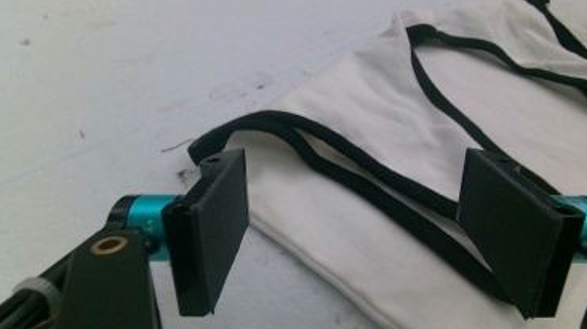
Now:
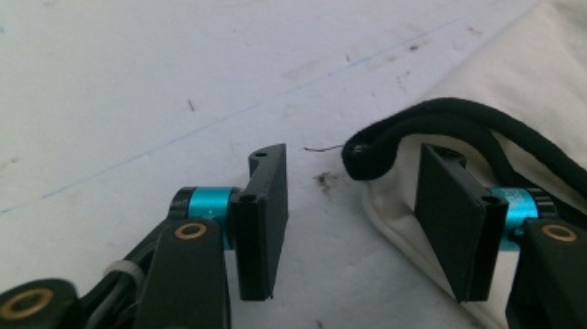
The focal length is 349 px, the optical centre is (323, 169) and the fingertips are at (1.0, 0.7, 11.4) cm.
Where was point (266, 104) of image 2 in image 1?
[143, 130]
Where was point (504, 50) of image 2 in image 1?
[313, 81]
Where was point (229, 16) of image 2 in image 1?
[119, 73]
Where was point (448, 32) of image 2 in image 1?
[288, 75]
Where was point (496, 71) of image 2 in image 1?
[304, 93]
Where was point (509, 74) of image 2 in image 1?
[313, 94]
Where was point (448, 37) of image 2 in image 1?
[287, 78]
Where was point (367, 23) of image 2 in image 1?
[227, 72]
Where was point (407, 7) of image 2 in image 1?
[259, 61]
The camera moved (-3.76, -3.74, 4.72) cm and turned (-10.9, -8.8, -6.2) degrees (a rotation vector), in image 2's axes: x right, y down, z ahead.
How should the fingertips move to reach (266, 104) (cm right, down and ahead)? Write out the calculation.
In image 1: (143, 130)
Lens distortion: small
Corrected for the turn = (143, 130) rotated by (10.9, 8.8, 6.2) degrees = (209, 49)
Disparity in x = 209 - 266 = -57 px
Pixels from centre = 209 - 323 = -114 px
Depth = (focal length * move right - pixels from centre * move ahead) / disparity = (349 * (-3.76) - (-114) * 4.72) / (-57) = (-1312.24 - (-538.08)) / (-57) = -774.16 / (-57) = 13.6 cm
Right of the camera = (x - centre x) * depth / focal length = (266 - 323) * 13.6 / 349 = -2.2 cm
Down from the camera = (y - centre y) * depth / focal length = (104 - 169) * 13.6 / 349 = -2.5 cm
From the fingertips = (right, down, depth) - fingertips = (-2.2, -2.5, 13.6) - (1.0, 0.7, 11.4) = (-3.2, -3.2, 2.2) cm
Would the fingertips close on that exact spot? no
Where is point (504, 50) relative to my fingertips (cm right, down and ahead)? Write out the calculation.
In image 1: (313, 81)
Lens distortion: small
Corrected for the turn = (313, 81) rotated by (10.9, 8.8, 6.2) degrees = (382, 7)
Disparity in x = 382 - 504 = -122 px
Pixels from centre = 382 - 323 = 59 px
Depth = (focal length * move right - pixels from centre * move ahead) / disparity = (349 * (-3.76) - 59 * 4.72) / (-122) = (-1312.24 - 278.48) / (-122) = -1590.72 / (-122) = 13.0 cm
Right of the camera = (x - centre x) * depth / focal length = (504 - 323) * 13.0 / 349 = 6.7 cm
Down from the camera = (y - centre y) * depth / focal length = (50 - 169) * 13.0 / 349 = -4.4 cm
From the fingertips = (right, down, depth) - fingertips = (6.7, -4.4, 13.0) - (1.0, 0.7, 11.4) = (5.7, -5.1, 1.6) cm
Would the fingertips close on that exact spot? no
